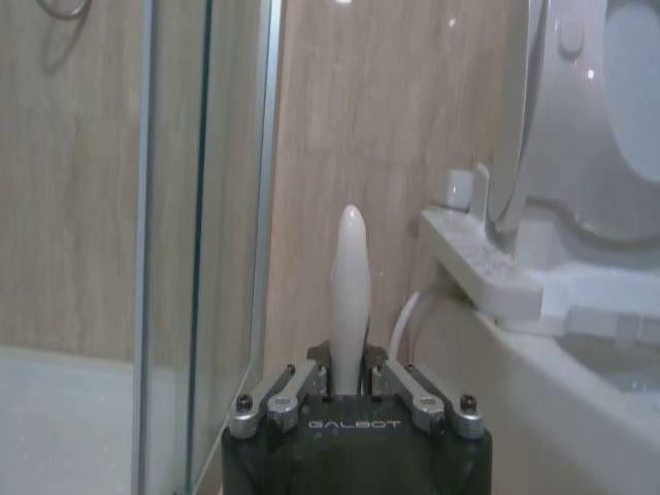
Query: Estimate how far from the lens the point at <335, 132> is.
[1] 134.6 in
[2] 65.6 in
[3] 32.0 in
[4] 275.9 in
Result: 3
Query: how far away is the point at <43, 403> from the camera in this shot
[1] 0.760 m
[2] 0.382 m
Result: 1
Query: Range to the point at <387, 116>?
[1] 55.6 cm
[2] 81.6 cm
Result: 2
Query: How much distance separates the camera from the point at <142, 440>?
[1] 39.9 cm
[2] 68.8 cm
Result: 1
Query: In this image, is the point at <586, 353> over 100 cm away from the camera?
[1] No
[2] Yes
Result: 1
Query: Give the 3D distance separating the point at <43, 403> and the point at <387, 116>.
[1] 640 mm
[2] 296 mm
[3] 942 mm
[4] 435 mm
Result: 3
